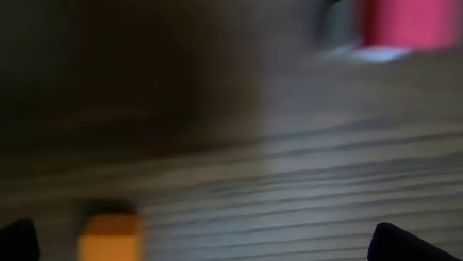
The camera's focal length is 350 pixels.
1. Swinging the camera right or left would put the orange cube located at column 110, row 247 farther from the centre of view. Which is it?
right
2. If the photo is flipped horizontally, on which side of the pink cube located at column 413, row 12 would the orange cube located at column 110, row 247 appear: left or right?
right
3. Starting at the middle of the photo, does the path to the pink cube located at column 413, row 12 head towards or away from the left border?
away from
